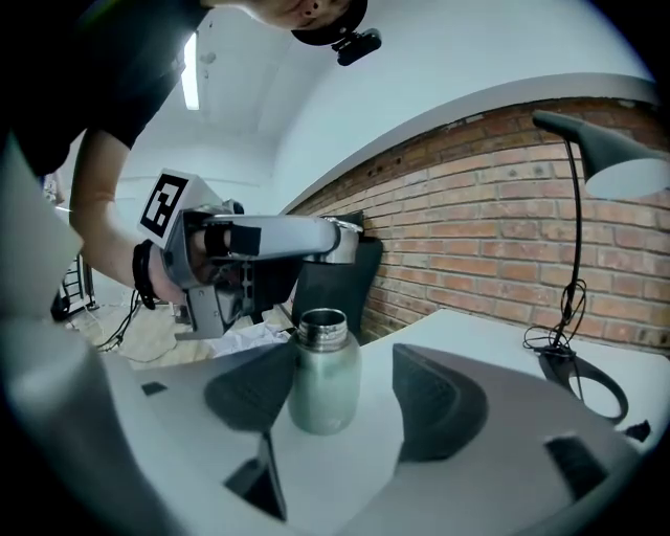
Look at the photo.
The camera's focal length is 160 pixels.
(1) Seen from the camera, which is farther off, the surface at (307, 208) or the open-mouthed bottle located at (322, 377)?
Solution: surface at (307, 208)
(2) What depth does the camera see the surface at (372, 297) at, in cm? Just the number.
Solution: 81.3
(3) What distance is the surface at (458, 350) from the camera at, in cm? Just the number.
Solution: 27.8
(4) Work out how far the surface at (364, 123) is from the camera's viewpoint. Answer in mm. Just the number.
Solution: 626
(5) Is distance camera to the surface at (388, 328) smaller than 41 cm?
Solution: no
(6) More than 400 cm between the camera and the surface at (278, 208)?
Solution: no
